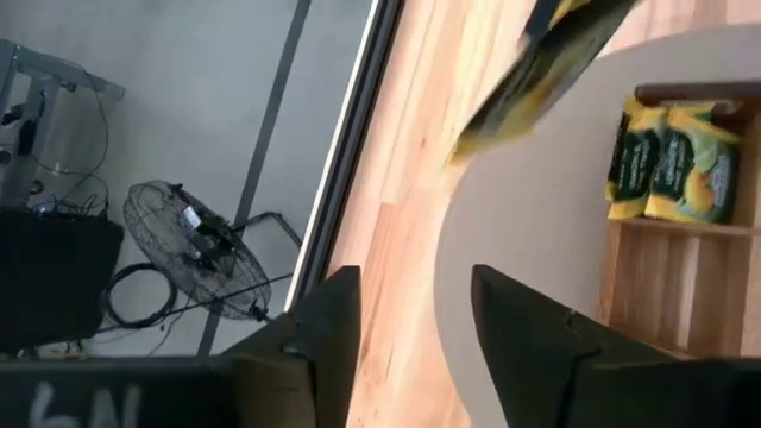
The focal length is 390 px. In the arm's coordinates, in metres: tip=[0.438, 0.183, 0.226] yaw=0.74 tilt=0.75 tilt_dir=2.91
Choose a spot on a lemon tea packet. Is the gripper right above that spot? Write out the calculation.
Lemon tea packet: pixel (691, 197)
Going straight down, the gripper lands at: (531, 304)
Error right in the picture ≈ 0.102 m
Error up in the picture ≈ 0.057 m
Picture right, in the arm's axes = (cos(yaw), sin(yaw)) = (cos(0.74), sin(0.74)) = (0.738, 0.674)
Picture up, in the arm's axes = (-sin(yaw), cos(yaw)) = (-0.674, 0.738)
Move = error right × picture right + error up × picture up = 0.102 × (0.738, 0.674) + 0.057 × (-0.674, 0.738) = (0.037, 0.111) m
Goal = tip + move = (0.438, 0.183) + (0.037, 0.111) = (0.475, 0.294) m
Distance to move = √(0.037² + 0.111²) = 0.117 m
Lined up (within 0.02 m)? 0.117 ≥ 0.02, so no
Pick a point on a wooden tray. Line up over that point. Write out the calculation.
Wooden tray: pixel (683, 268)
Going straight down, the gripper lands at: (531, 304)
Error right in the picture ≈ 0.101 m
Error up in the picture ≈ 0.022 m
Picture right, in the arm's axes = (cos(yaw), sin(yaw)) = (cos(0.74), sin(0.74)) = (0.738, 0.674)
Picture up, in the arm's axes = (-sin(yaw), cos(yaw)) = (-0.674, 0.738)
Move = error right × picture right + error up × picture up = 0.101 × (0.738, 0.674) + 0.022 × (-0.674, 0.738) = (0.060, 0.084) m
Goal = tip + move = (0.438, 0.183) + (0.060, 0.084) = (0.498, 0.267) m
Distance to move = √(0.060² + 0.084²) = 0.103 m
Lined up before the move (within 0.02 m)? 0.103 ≥ 0.02, so no
